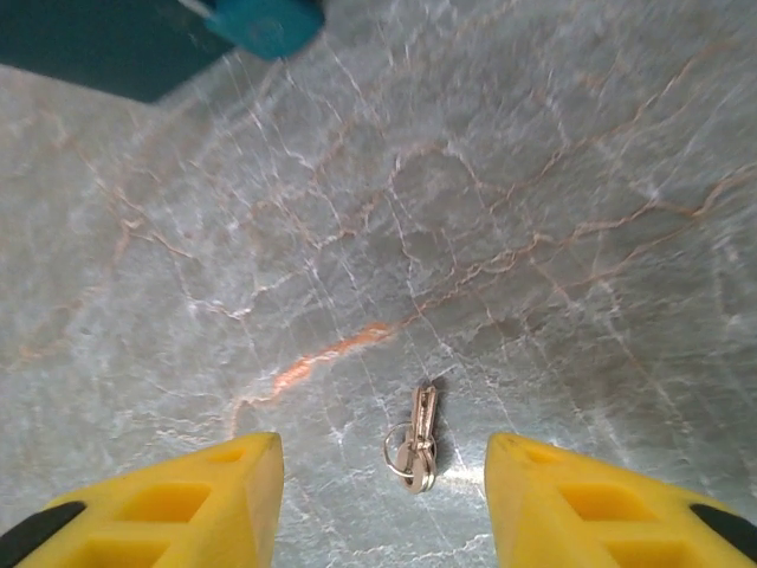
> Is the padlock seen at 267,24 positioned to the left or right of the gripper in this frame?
left
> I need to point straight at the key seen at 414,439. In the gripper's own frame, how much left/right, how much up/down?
right 0.9 cm and down 2.8 cm
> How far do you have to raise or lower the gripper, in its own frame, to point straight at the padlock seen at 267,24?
up 8.1 cm
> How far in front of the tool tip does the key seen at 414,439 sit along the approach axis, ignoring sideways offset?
3.2 cm
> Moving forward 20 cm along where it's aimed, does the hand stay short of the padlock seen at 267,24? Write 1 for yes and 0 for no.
0
